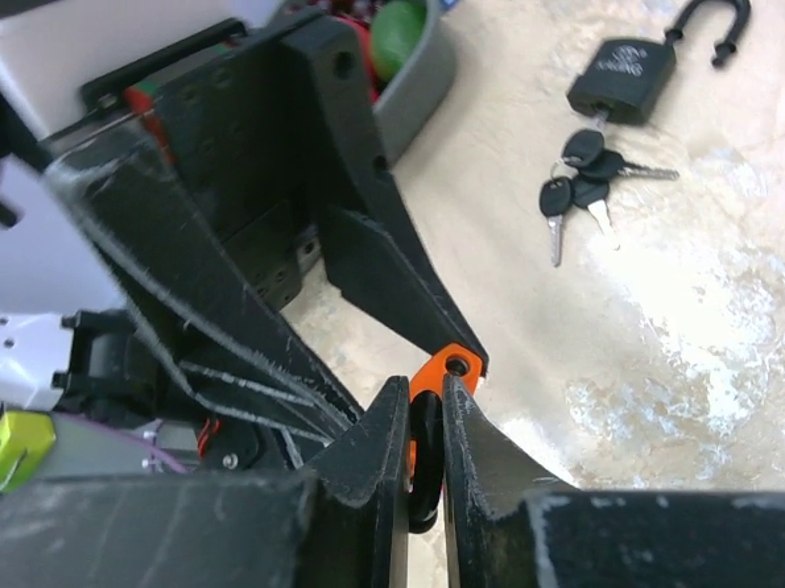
Which way should the gripper move sideways to back away from the black shackle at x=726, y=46, left or right, from the camera's view?
Options: right | left
left
To approach the black padlock, should a gripper at the image's centre head right or left in the picture?
Options: right | left
right
Suppose you tipped the photo onto its side so its top edge faced right. Which of the key at x=556, y=194 or the black shackle would sit nearer the left edge?
Options: the black shackle | the key
the key
Does dragging the black shackle leftward take it away from the middle of the image?
Options: no | yes
no
If you read the image row by row starting at the top edge, which of the black shackle or the key at x=556, y=194 comes up first?
Options: the key | the black shackle
the black shackle
